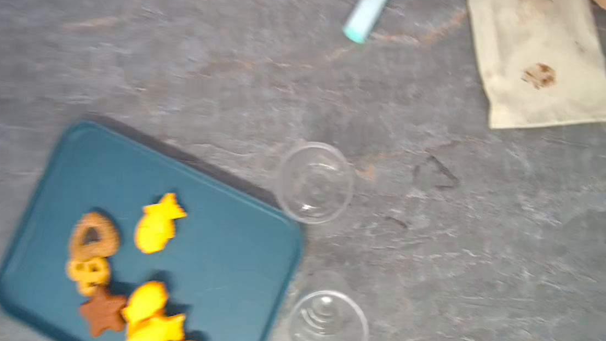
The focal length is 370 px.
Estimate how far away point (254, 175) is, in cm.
42.5
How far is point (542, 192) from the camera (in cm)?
40.2
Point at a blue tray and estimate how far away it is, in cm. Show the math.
Location: (226, 266)
Opposite edges: (24, 213), (270, 330)
Apparent size = sqrt((270 - 24)^2 + (330 - 213)^2) = 272 px
Actual size ≈ 31.7 cm
Depth = focal length * actual size / apparent size = 370 * 31.7 / 272 = 43.1 cm
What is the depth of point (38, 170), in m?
0.446
